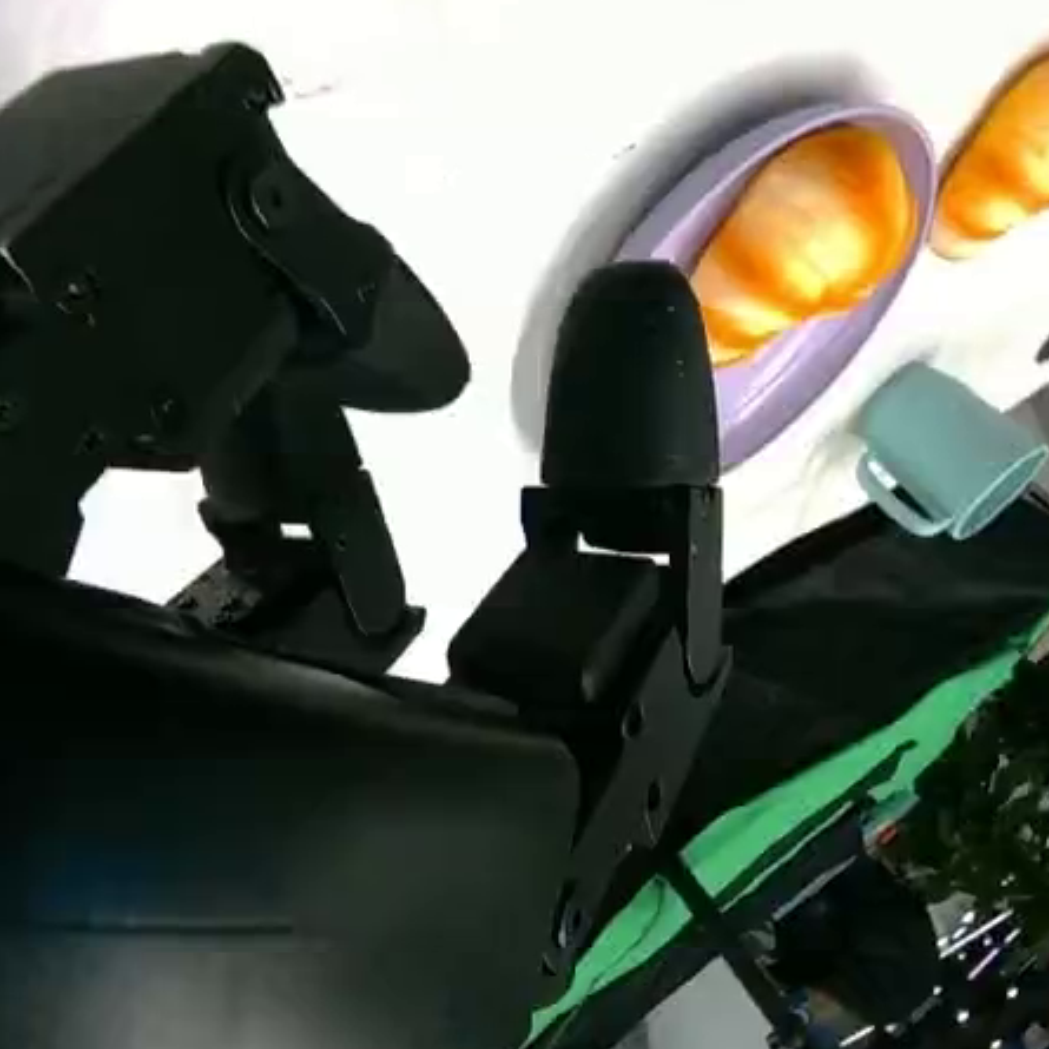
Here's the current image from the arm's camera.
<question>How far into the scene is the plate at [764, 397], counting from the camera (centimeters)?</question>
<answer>I'd say 45.9 cm.</answer>
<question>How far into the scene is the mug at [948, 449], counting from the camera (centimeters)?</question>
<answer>I'd say 55.5 cm.</answer>
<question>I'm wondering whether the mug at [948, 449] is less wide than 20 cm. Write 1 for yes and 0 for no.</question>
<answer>1</answer>
